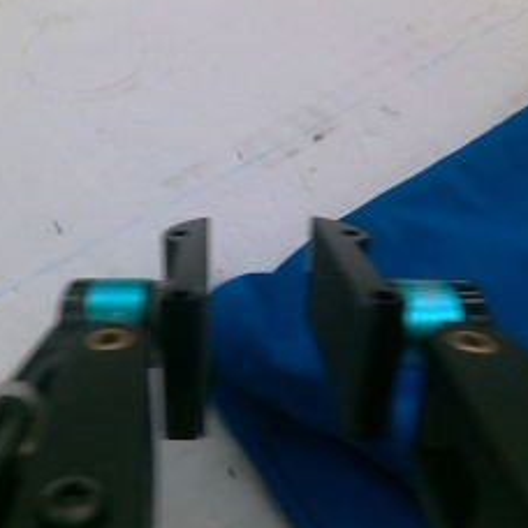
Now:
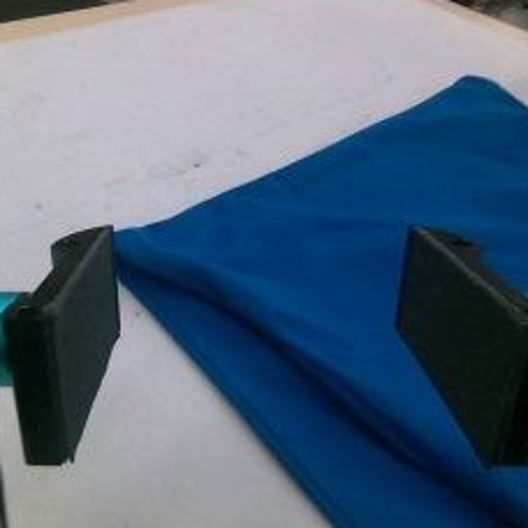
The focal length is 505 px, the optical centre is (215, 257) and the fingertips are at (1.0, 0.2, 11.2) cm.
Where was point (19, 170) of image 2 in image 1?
[29, 155]
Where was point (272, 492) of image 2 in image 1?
out of view
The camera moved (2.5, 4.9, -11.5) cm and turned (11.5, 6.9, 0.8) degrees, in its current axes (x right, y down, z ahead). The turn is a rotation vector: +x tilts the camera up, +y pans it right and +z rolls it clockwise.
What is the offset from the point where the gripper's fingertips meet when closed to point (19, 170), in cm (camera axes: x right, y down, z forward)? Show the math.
Match in image 1: (29, 155)
Lens distortion: small
With the camera's turn undone = (29, 155) rotated by (-11.5, -6.9, -0.8) degrees = (-40, 258)
Shift in y = 258 - 170 = 88 px
Pixels from centre = 258 - 257 = 1 px
Depth = (focal length * move down - pixels from centre * move ahead) / shift = (505 * 4.9 - 1 * (-11.5)) / 88 = (2474.5 - (-11.5)) / 88 = 2486 / 88 = 28.2 cm
Right of the camera = (x - centre x) * depth / focal length = (19 - 215) * 28.2 / 505 = -10.9 cm
Down from the camera = (y - centre y) * depth / focal length = (170 - 257) * 28.2 / 505 = -4.9 cm
From the fingertips = (right, down, depth) - fingertips = (-10.9, -4.9, 28.2) - (1.0, 0.2, 11.2) = (-11.9, -5.1, 17.0) cm
If I closed now, would that point be between the fingertips? no
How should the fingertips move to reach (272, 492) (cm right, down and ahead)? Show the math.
Match in image 1: out of view, so can't triangulate
Estimated depth ~ 17.5 cm
Right of the camera = (x - centre x) * depth / focal length = (272 - 215) * 17.5 / 505 = 2.0 cm
Down from the camera = (y - centre y) * depth / focal length = (492 - 257) * 17.5 / 505 = 8.1 cm
From the fingertips = (right, down, depth) - fingertips = (2.0, 8.1, 17.5) - (1.0, 0.2, 11.2) = (1.0, 7.9, 6.3) cm
If I closed now, would that point be between the fingertips? no
